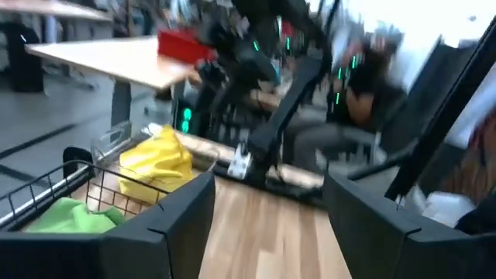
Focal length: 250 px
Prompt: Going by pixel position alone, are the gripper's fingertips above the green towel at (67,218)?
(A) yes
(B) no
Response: A

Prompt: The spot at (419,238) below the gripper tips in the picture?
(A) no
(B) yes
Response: B

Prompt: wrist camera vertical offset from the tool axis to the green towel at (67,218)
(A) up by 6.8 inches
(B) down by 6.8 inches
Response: B

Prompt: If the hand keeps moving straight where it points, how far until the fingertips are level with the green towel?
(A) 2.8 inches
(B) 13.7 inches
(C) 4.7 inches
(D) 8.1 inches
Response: D

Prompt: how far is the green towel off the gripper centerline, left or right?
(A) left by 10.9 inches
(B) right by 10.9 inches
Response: A

